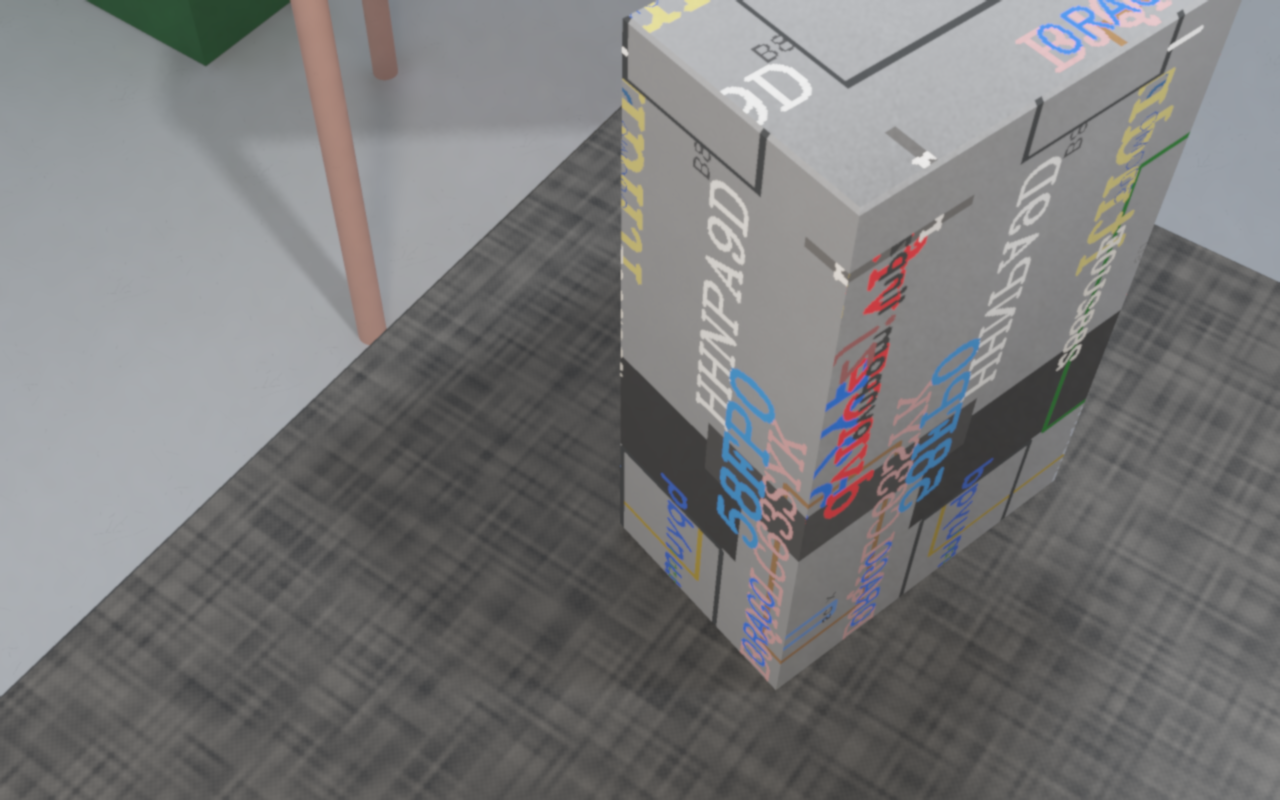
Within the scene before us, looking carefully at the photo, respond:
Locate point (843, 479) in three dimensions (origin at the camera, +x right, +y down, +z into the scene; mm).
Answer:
(42, 17, 333)

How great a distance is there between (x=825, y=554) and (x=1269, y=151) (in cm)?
154.6

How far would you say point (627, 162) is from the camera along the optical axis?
31.7 centimetres

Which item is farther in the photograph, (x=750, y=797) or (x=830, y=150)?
(x=750, y=797)

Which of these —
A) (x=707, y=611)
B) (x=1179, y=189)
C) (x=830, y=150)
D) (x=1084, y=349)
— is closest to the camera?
(x=830, y=150)

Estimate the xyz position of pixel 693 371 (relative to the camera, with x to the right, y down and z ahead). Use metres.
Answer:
(0.011, -0.006, 0.341)

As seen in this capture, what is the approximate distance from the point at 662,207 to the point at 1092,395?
19.0cm

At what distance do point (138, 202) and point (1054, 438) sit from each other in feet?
4.65

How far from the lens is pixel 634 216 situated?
1.071ft

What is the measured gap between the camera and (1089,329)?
0.37 meters

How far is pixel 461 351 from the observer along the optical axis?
46.1cm

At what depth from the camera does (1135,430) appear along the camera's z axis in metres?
0.45

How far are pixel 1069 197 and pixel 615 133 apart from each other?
0.746 ft

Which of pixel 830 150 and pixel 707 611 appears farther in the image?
pixel 707 611

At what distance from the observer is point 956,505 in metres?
0.39

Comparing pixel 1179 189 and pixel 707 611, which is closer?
pixel 707 611

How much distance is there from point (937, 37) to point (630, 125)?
6.0 cm

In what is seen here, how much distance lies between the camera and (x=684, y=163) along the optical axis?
0.30 m

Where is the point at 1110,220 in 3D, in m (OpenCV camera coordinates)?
(0.099, -0.038, 0.336)

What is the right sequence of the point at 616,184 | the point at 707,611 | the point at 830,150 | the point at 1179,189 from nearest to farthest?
the point at 830,150, the point at 707,611, the point at 616,184, the point at 1179,189

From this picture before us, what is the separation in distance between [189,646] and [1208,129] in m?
1.58

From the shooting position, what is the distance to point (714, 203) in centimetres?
29.7

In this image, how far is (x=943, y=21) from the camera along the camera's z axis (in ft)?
0.95
